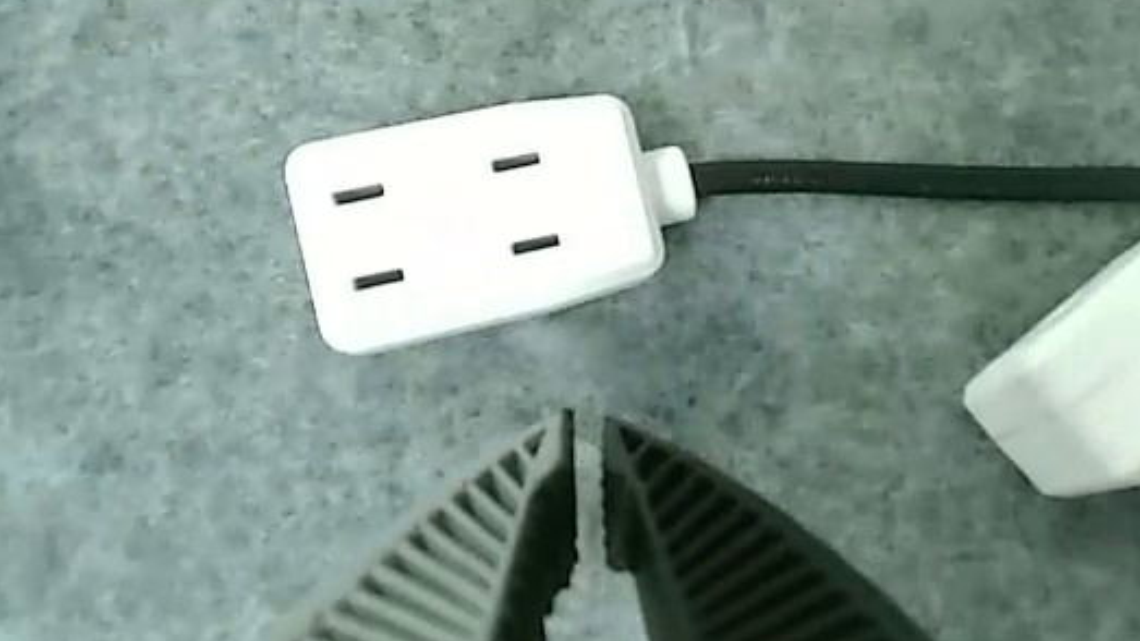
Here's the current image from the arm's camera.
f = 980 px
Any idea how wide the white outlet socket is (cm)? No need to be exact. 3cm
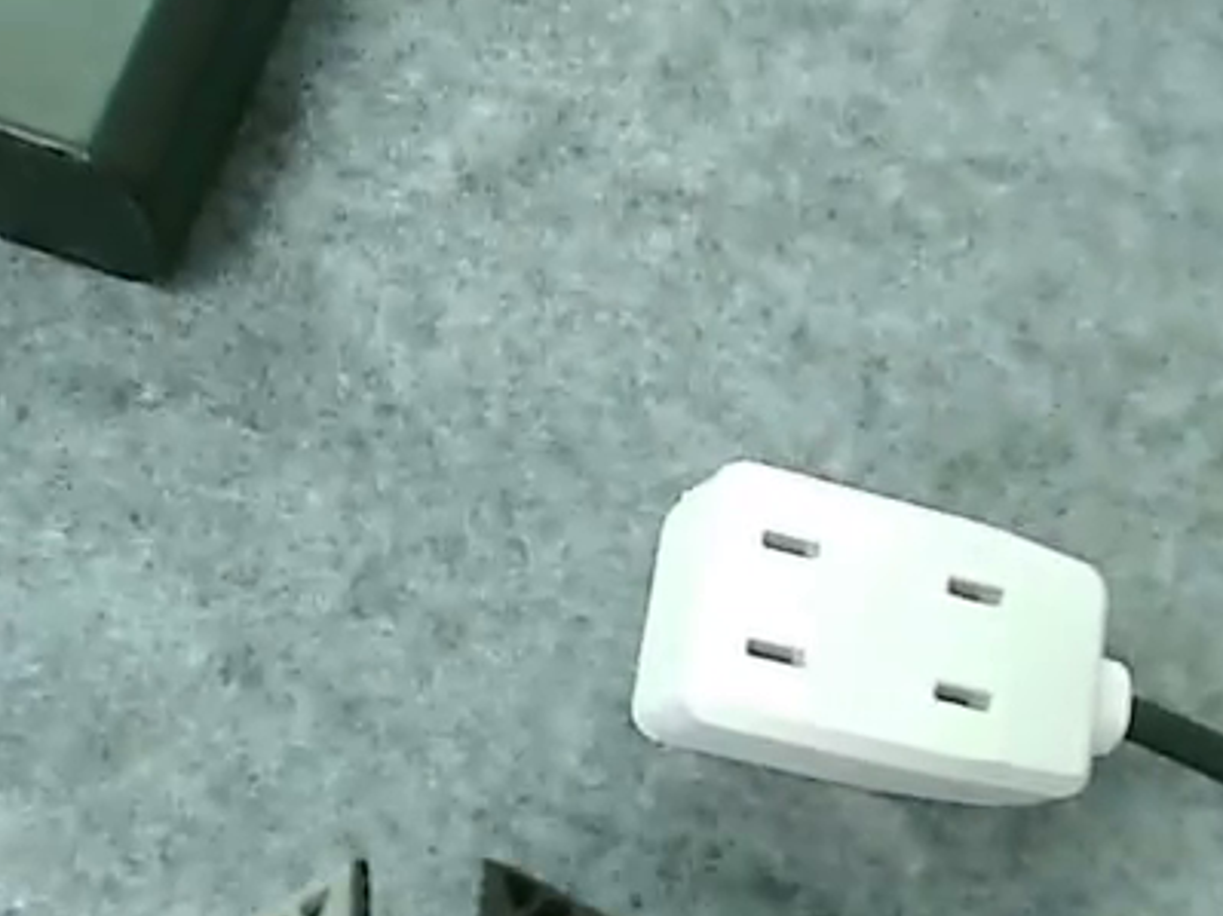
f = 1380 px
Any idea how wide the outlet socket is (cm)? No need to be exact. 3cm
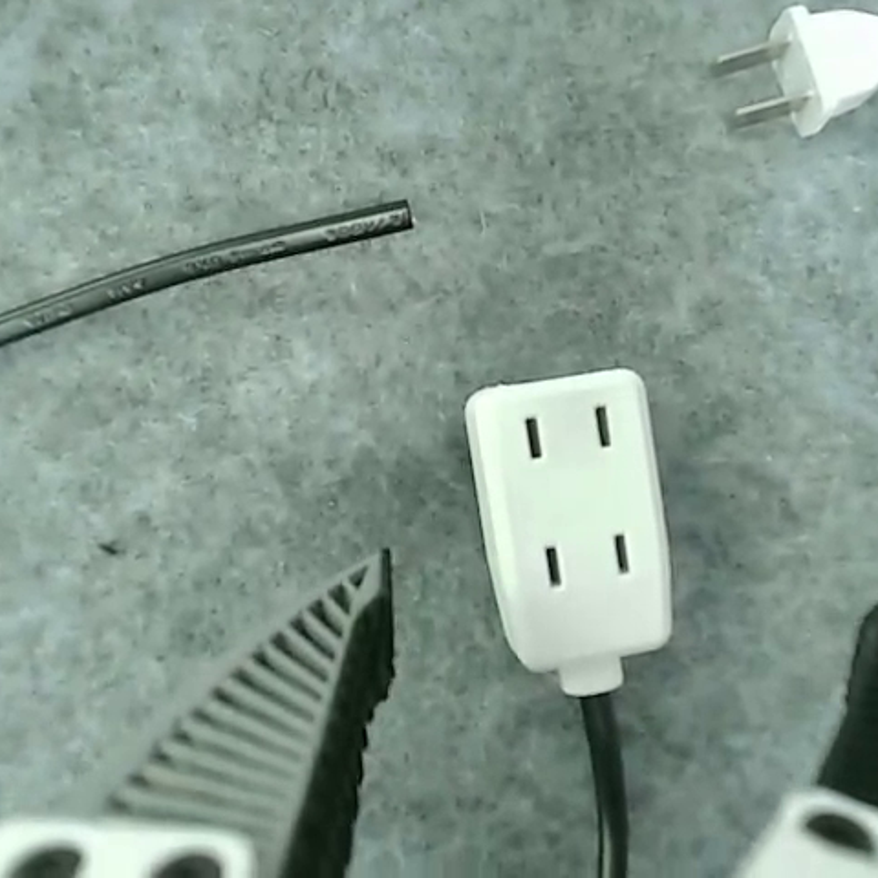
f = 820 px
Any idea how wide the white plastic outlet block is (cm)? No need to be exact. 3cm
